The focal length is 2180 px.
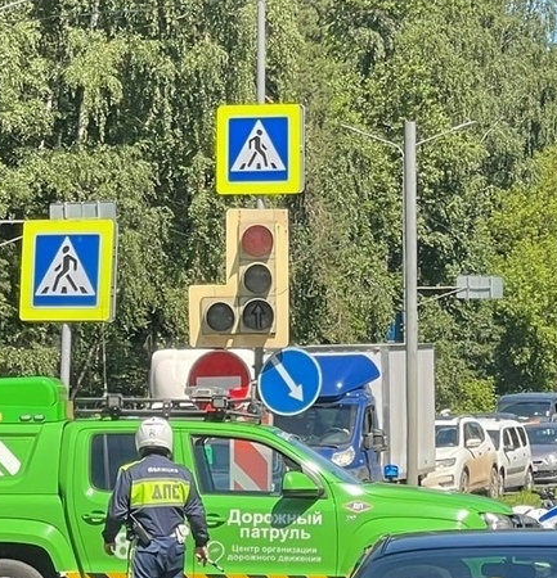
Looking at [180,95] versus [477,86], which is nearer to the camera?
[180,95]

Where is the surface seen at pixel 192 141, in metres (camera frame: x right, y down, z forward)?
(-1.93, -3.29, 49.09)

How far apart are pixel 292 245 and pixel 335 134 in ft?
12.7

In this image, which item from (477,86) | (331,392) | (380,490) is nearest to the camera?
(380,490)

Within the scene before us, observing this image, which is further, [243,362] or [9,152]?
[9,152]

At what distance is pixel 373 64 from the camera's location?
2627 inches

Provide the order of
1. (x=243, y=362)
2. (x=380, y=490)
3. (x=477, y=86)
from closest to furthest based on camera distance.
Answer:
(x=380, y=490), (x=243, y=362), (x=477, y=86)

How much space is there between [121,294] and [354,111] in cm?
1831

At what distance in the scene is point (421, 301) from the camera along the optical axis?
2739 inches

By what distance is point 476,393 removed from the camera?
74.7 m

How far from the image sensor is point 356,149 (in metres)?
57.0

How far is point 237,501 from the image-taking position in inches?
688

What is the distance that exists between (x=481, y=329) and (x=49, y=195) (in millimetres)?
30074

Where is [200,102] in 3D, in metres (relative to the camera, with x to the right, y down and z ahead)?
(-1.73, -4.13, 48.45)

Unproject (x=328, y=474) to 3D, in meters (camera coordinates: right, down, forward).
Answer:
(0.41, 1.50, 17.58)

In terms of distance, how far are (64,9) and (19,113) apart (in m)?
3.17

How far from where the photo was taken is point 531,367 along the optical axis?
78540 mm

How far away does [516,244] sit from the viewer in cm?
7754

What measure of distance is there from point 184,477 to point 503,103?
196ft

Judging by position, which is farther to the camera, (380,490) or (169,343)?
(169,343)

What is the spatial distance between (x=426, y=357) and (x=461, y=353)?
3533cm

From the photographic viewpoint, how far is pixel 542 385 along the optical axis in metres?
78.8

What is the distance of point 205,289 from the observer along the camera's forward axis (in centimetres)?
1993
